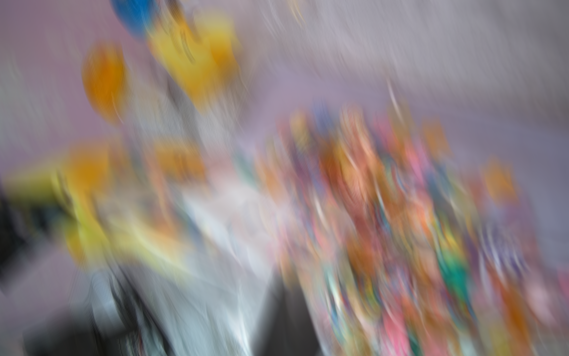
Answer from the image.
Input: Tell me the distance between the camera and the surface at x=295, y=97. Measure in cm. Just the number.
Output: 28
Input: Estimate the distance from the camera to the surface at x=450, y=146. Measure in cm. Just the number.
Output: 19
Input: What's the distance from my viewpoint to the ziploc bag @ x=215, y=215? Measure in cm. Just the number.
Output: 12
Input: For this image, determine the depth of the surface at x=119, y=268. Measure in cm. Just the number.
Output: 48
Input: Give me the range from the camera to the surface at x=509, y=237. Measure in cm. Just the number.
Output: 16
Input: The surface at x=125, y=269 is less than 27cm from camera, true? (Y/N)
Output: N
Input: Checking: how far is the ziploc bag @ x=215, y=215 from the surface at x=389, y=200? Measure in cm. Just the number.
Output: 16
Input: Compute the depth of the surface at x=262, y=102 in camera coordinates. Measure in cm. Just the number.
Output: 30
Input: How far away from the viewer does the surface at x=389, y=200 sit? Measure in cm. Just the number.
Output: 20
